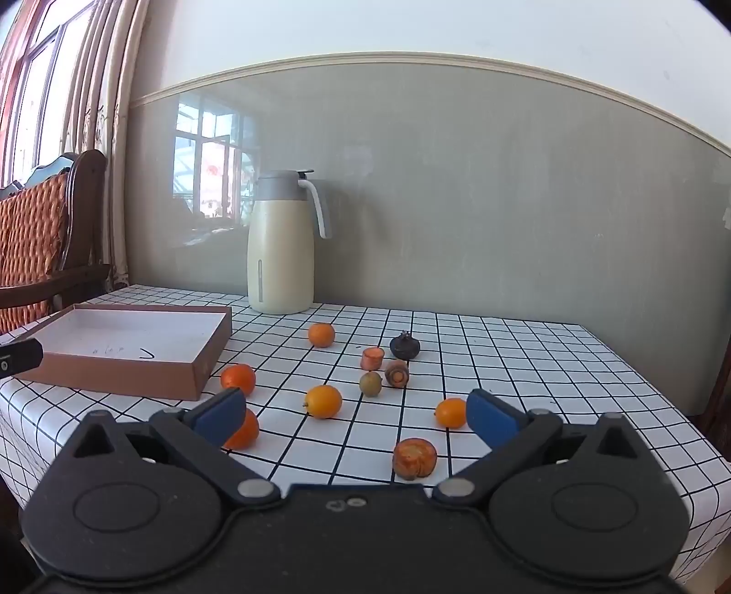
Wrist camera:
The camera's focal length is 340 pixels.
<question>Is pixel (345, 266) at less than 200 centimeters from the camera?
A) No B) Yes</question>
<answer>B)</answer>
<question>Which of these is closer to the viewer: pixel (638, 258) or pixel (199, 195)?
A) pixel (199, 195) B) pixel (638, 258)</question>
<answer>B)</answer>
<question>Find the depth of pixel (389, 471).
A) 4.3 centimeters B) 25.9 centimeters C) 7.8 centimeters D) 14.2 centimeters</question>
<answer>B)</answer>
